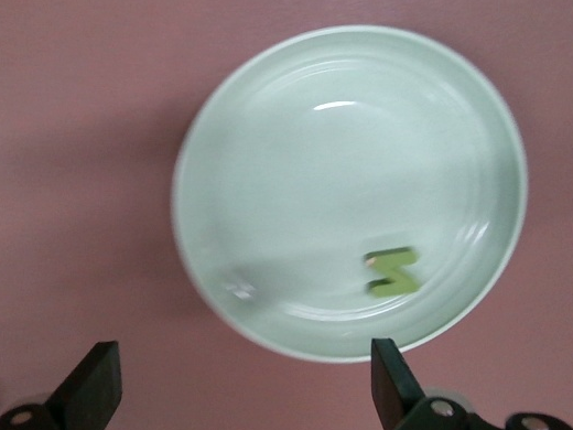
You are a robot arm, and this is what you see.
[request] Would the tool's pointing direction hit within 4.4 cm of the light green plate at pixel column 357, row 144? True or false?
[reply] False
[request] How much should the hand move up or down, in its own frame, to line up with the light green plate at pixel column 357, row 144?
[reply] It's 7.6 cm up in the gripper's frame.
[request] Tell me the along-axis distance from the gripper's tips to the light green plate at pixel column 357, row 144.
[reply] Still 9.7 cm.
